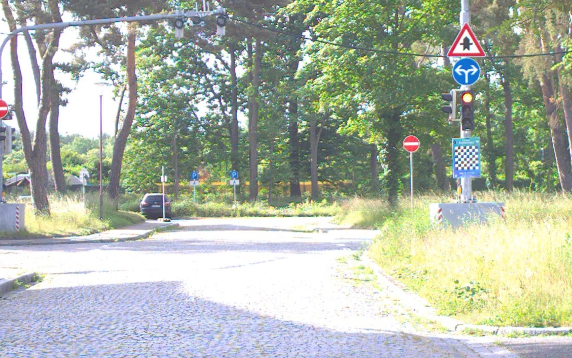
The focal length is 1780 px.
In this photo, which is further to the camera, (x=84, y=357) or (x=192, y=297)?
(x=192, y=297)

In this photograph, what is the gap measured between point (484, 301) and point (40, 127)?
42252 mm

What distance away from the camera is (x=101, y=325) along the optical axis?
1961cm

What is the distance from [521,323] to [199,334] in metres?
3.61

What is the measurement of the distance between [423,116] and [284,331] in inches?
1984

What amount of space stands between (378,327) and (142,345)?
3.42m

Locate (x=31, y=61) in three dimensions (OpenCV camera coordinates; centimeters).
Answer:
(-887, -408, 6212)

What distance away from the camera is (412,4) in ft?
218

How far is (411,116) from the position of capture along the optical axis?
68.9m

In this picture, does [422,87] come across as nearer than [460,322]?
No

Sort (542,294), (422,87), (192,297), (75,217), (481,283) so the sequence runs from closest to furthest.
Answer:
(542,294)
(481,283)
(192,297)
(75,217)
(422,87)

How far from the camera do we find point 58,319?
20.8 m

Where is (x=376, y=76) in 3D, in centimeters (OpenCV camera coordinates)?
(332, -374, 6556)

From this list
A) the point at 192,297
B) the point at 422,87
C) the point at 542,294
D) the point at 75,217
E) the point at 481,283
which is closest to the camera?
the point at 542,294

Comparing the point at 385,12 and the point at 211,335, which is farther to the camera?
the point at 385,12

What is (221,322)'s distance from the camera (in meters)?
19.3

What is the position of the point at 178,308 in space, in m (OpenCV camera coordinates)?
(-1.32, 1.58, 21.79)

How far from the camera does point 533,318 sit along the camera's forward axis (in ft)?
63.1

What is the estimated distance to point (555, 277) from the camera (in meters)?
20.0

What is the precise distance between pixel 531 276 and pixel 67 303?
23.4ft

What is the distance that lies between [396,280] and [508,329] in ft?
34.9

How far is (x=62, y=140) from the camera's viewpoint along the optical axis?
2921 inches

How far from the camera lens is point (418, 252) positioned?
29.7 m
